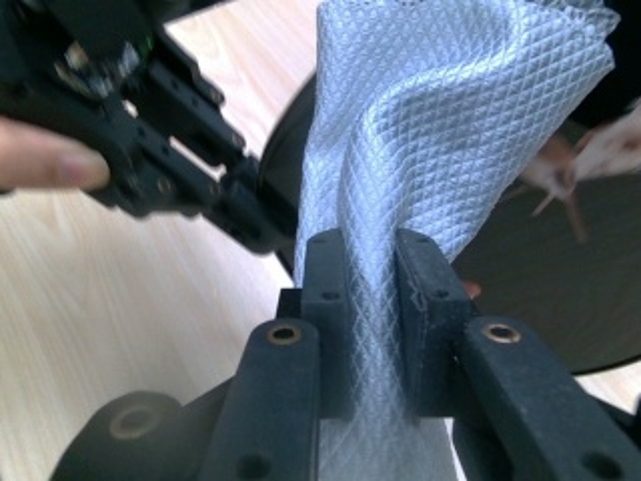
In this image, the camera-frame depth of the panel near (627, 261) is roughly 155 mm.
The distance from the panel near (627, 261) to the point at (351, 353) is 129 mm.
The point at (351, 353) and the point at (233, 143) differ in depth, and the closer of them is the point at (351, 353).
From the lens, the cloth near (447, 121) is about 95 mm away.
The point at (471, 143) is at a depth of 97 mm.
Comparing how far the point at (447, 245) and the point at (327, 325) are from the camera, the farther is the point at (447, 245).
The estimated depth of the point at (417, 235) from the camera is 90 mm.
